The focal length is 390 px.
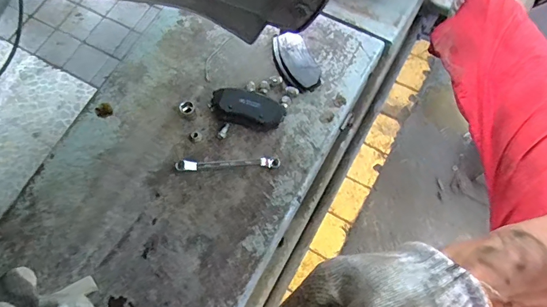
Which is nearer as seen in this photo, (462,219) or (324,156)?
(324,156)

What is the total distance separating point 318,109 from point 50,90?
1.347m

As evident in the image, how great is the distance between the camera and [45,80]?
1.670 meters

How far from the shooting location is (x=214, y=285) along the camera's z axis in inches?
26.76

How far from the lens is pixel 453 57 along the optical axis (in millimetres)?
819

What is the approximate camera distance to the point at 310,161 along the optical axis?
0.745 meters

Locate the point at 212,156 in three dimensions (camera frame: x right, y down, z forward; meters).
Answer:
(-0.118, 0.006, 0.761)

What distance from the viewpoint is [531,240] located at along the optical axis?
0.848 feet

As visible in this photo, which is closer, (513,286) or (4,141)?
(513,286)

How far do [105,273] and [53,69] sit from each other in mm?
1319

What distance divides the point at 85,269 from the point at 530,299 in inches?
26.75

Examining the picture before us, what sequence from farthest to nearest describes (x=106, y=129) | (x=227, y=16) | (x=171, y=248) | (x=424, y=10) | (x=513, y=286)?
(x=424, y=10) → (x=106, y=129) → (x=171, y=248) → (x=227, y=16) → (x=513, y=286)

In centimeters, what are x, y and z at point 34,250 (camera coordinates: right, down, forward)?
(-45.8, 18.6, 75.5)

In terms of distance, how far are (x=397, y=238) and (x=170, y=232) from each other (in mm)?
954

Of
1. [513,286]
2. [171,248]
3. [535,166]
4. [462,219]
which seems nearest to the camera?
[513,286]

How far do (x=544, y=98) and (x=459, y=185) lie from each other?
92.4 centimetres

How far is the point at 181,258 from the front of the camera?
703mm

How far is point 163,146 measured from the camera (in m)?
0.771

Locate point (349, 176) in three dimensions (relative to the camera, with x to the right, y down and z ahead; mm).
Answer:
(282, 87, 1469)

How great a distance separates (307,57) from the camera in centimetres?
79.2

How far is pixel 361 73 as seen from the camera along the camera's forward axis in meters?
0.807

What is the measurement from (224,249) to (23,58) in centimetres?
152.2

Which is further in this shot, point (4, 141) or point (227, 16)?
point (4, 141)
